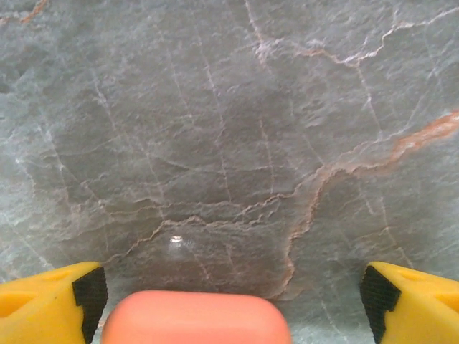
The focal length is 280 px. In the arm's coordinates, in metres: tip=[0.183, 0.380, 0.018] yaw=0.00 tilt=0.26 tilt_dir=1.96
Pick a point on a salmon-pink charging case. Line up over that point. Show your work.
Salmon-pink charging case: pixel (152, 317)
Spot straight below the gripper: (233, 272)
Error right in the picture ~ -0.023 m
Error up in the picture ~ -0.007 m
Picture right, in the arm's axes = (cos(yaw), sin(yaw)) = (cos(0.00), sin(0.00)) = (1.000, 0.000)
Picture up, in the arm's axes = (-sin(yaw), cos(yaw)) = (0.000, 1.000)
Move = error right * picture right + error up * picture up = -0.023 * (1.000, 0.000) + (-0.007) * (0.000, 1.000) = (-0.023, -0.007) m
New position = tip + move = (0.183, 0.380) + (-0.023, -0.007) = (0.160, 0.373) m
Distance to move = sqrt((-0.023)**2 + (-0.007)**2) = 0.024 m
Lined up to begin with (within 0.02 m)? 0.024 >= 0.02, so no
